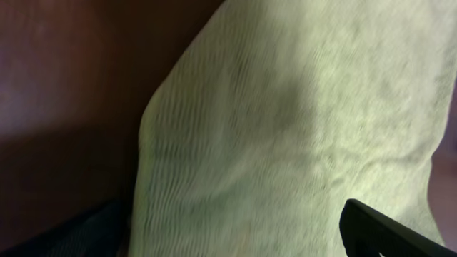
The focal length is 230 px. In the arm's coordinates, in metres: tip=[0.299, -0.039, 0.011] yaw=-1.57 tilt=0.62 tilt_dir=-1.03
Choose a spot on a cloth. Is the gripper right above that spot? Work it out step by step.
Cloth: at (294, 121)
Going straight down, the gripper lands at: (203, 190)
Error right in the image ≈ 0.059 m
Error up in the image ≈ 0.031 m
Image right, in the arm's axes = (cos(yaw), sin(yaw)) = (cos(-1.57), sin(-1.57)) = (0.001, -1.000)
Image up, in the arm's axes = (-sin(yaw), cos(yaw)) = (1.000, 0.001)
Move = error right × image right + error up × image up = 0.059 × (0.001, -1.000) + 0.031 × (1.000, 0.001) = (0.031, -0.059) m
New position = tip + move = (0.299, -0.039) + (0.031, -0.059) = (0.330, -0.098) m
Length of the move = √(0.031² + (-0.059)²) = 0.067 m
Lined up (within 0.02 m)? 0.067 ≥ 0.02, so no
